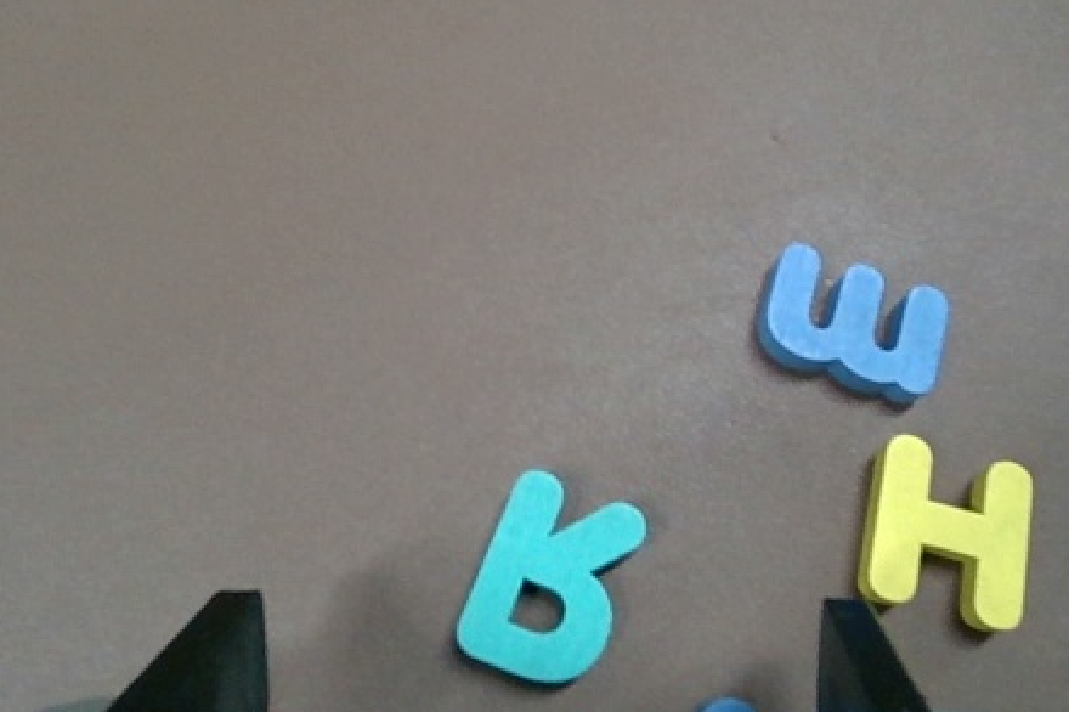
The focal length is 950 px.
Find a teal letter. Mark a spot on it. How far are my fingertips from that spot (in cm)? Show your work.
Where the fingertips would meet: at (543, 646), depth: about 16.4 cm
Teal letter: at (528, 552), depth: about 16.8 cm
Forward = object depth - fingertip depth = 16.8 - 16.4 = 0.4 cm
Right of the fingertips: about -0.3 cm
Down from the fingertips: about -1.5 cm
Distance = sqrt(forward^2 + right^2 + down^2) = sqrt(0.4^2 + (-0.3)^2 + (-1.5)^2) = 1.6 cm
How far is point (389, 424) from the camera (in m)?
0.181
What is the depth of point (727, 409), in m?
0.188
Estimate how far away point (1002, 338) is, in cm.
20.0
